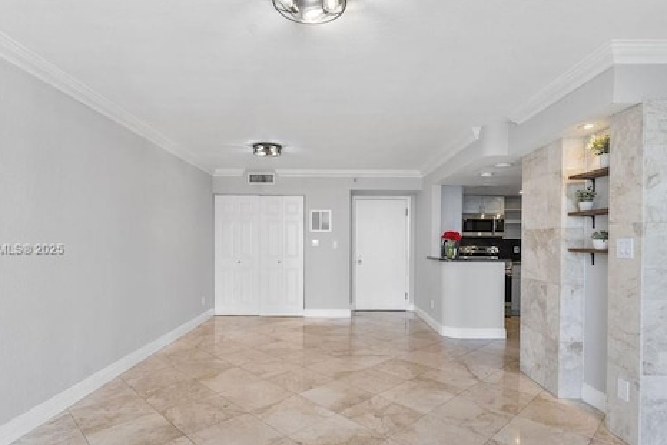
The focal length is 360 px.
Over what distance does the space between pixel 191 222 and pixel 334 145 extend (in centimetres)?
237

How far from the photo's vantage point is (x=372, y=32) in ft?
6.95

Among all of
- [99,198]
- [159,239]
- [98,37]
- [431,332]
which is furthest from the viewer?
[431,332]

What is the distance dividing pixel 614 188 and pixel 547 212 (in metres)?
0.78

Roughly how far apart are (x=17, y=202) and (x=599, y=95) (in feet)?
12.6

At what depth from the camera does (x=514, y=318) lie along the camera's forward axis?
5.98 meters

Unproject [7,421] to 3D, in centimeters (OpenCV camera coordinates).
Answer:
(-204, 125, 218)

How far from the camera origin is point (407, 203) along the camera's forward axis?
6.65 m

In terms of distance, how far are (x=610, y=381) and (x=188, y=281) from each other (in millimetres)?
4802

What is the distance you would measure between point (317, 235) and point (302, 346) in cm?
233

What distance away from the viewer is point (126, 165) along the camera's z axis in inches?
142

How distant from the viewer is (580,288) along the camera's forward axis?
2967 mm

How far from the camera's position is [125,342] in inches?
137

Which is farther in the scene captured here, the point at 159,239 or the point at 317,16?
the point at 159,239

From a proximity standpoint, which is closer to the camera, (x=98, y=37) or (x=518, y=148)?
(x=98, y=37)

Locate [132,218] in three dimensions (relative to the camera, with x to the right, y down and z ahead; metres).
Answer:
(-2.03, -0.03, 3.67)

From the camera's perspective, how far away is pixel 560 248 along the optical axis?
3.01m

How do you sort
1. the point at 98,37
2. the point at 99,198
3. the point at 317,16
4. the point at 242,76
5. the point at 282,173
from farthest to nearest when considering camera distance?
the point at 282,173, the point at 99,198, the point at 242,76, the point at 98,37, the point at 317,16

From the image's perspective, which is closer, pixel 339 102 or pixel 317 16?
pixel 317 16

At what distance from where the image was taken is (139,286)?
3771 millimetres

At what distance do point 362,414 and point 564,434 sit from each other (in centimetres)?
138

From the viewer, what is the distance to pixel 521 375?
11.2 ft

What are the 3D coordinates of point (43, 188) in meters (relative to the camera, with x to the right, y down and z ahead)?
(-2.05, -0.23, 2.58)
